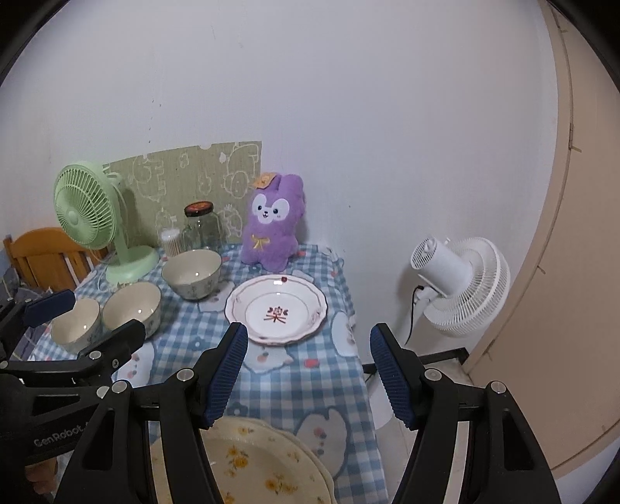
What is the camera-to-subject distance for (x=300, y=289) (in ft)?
1.507

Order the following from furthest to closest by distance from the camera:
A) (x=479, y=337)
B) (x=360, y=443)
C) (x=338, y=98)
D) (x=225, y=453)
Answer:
(x=479, y=337) > (x=338, y=98) > (x=360, y=443) > (x=225, y=453)

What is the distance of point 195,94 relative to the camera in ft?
1.345

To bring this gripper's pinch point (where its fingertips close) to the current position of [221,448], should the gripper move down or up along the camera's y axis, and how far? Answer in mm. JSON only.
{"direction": "down", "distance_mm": 166}

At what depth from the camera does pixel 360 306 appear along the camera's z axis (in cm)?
80.4

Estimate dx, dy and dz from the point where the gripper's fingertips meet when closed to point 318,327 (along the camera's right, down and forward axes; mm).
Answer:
(17, 69, 274)

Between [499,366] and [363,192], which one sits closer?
[363,192]

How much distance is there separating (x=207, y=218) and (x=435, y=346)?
3.744ft

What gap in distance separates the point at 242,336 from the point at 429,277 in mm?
532

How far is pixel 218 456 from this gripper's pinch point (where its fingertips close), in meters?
0.213

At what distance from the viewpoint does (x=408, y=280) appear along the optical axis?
0.760 metres

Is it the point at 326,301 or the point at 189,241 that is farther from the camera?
the point at 189,241

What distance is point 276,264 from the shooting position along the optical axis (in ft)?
1.740

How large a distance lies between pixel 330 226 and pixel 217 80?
0.482m

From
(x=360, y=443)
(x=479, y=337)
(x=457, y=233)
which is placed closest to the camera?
(x=360, y=443)

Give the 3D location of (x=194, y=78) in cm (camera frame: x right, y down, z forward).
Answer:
(-26.9, -44.4, 38.5)

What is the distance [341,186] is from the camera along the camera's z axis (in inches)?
22.66

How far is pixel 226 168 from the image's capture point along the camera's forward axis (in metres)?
0.526

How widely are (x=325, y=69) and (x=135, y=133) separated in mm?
502

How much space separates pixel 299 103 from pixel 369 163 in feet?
0.744

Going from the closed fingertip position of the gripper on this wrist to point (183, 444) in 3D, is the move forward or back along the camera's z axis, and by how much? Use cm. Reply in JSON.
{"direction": "back", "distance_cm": 8.5}

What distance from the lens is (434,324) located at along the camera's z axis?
1.829 ft

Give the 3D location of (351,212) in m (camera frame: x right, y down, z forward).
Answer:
(0.114, -0.143, 0.616)

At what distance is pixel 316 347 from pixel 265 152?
1.447ft

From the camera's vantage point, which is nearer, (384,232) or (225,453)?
(225,453)

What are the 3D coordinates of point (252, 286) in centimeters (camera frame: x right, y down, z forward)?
(-10.7, 3.8, 45.2)

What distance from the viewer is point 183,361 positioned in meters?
0.322
